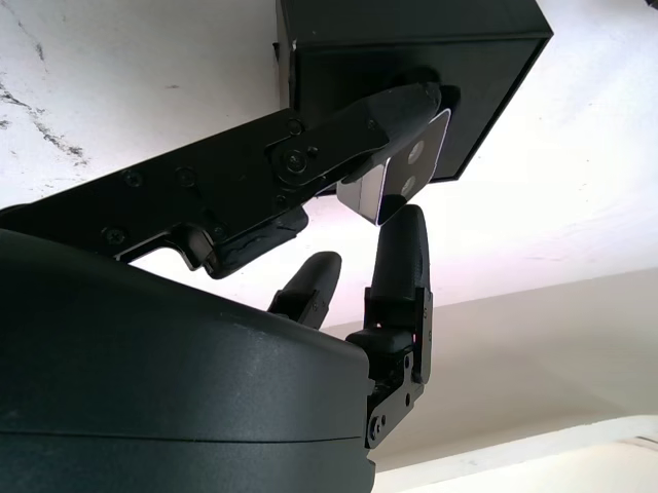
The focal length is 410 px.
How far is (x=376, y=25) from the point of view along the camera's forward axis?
4.75 inches

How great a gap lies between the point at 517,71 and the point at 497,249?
14.69 inches

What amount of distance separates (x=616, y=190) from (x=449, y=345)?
0.506 m

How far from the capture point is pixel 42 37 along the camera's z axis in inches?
5.41

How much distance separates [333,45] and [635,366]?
0.992 metres

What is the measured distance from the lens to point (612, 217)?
458mm

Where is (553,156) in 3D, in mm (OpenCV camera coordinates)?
(158, -67, 293)

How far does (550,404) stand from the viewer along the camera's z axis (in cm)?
80.2

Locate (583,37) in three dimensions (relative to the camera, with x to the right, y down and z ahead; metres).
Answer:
(0.115, -0.099, 0.188)

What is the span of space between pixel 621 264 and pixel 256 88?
0.771 metres

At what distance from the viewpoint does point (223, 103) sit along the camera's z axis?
18.1 centimetres

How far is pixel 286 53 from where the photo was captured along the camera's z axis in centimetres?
12.7

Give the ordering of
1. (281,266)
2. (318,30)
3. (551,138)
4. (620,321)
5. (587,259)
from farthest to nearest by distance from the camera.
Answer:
(620,321) → (587,259) → (281,266) → (551,138) → (318,30)

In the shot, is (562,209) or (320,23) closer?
(320,23)

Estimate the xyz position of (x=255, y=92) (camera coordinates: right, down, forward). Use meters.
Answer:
(-0.037, -0.069, 0.180)

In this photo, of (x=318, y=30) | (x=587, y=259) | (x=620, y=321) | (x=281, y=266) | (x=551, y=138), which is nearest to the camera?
(x=318, y=30)

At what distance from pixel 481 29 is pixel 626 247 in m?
0.629

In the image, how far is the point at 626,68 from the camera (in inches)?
8.46

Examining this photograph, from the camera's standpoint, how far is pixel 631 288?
85.9 cm

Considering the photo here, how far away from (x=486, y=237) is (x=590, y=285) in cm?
57.2

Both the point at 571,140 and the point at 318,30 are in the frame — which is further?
the point at 571,140

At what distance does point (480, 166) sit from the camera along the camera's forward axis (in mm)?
286

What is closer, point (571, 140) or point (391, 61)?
point (391, 61)
